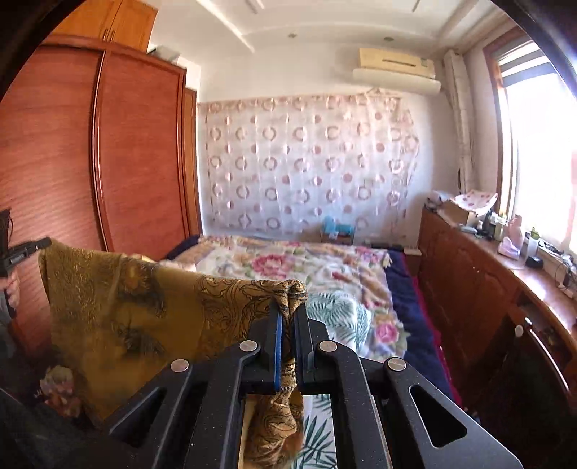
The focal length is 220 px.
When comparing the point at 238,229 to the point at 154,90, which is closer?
the point at 154,90

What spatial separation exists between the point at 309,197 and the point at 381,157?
2.657ft

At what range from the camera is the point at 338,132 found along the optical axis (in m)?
1.891

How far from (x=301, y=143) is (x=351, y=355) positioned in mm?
2182

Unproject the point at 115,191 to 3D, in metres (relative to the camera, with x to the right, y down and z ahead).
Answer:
(-0.865, -0.266, 0.848)

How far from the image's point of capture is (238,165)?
2.199 metres

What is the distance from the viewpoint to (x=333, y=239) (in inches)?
81.20

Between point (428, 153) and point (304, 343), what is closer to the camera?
point (304, 343)

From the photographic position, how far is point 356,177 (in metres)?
2.012

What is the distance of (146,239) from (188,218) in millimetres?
454

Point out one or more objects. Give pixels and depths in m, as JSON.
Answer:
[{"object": "bed", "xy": [289, 267], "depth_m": 1.354}]

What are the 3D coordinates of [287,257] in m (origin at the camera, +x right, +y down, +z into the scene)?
(-0.018, 0.082, 1.485)

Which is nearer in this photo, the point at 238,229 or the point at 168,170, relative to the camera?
the point at 168,170

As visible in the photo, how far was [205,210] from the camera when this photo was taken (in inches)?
97.92

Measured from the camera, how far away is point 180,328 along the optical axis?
120 millimetres

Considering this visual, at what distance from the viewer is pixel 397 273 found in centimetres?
126.7

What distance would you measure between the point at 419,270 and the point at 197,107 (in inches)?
114.11

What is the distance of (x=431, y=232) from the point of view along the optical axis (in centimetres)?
173.7
